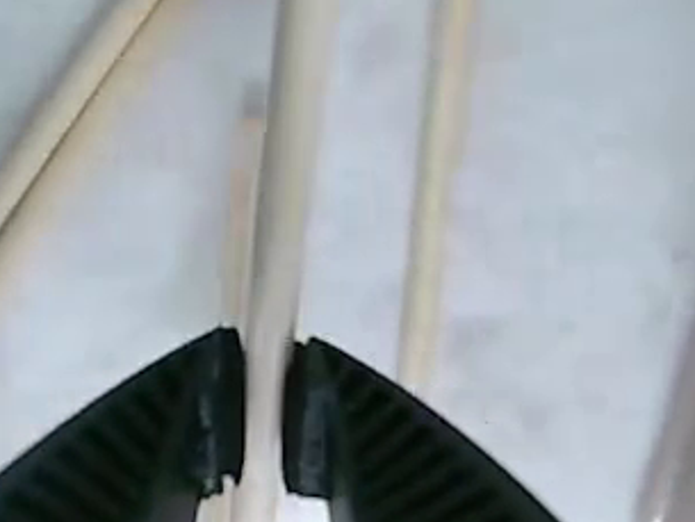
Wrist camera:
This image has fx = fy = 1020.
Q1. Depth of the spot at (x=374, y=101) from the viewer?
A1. Looks like 17.7 centimeters.

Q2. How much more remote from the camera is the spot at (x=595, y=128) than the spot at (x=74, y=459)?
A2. The spot at (x=595, y=128) is farther by 7.3 centimeters.

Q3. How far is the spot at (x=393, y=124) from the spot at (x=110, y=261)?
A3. The distance is about 5.6 centimeters.

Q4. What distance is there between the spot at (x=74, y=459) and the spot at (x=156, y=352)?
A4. My estimate is 8.1 centimeters.

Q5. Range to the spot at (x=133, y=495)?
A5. Its depth is about 10.5 centimeters.

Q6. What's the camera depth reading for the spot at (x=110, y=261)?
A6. I'd say 18.3 centimeters.

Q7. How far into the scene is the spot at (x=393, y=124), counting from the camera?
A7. I'd say 17.8 centimeters.

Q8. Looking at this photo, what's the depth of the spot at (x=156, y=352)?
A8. The camera is 18.9 centimeters from the spot at (x=156, y=352).

